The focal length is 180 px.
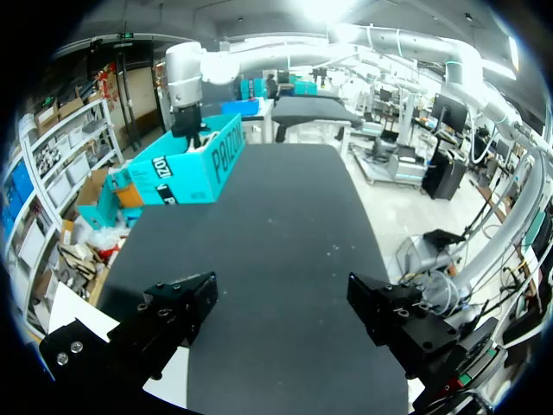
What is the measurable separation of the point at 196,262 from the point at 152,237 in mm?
174

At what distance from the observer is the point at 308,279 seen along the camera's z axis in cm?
32.1

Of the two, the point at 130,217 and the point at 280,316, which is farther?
the point at 130,217

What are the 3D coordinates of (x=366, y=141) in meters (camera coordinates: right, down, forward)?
(1.442, -1.203, 2.687)

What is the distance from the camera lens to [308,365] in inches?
8.13

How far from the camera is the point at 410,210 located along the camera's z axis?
1.50 meters

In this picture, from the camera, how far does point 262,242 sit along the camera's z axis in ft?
1.28

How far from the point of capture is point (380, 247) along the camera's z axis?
1192 millimetres

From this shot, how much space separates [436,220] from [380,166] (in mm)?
936

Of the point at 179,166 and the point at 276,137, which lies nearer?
the point at 179,166

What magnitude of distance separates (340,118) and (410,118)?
112.0 cm

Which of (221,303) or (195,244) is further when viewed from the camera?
(195,244)

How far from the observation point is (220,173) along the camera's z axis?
51.4 centimetres

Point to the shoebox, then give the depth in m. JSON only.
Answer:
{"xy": [181, 168], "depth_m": 0.403}

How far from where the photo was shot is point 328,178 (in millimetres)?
567

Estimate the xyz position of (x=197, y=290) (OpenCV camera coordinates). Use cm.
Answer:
(-4.3, 4.0, 8.1)

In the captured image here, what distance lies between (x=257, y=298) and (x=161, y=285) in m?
0.25

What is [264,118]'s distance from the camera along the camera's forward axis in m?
1.31
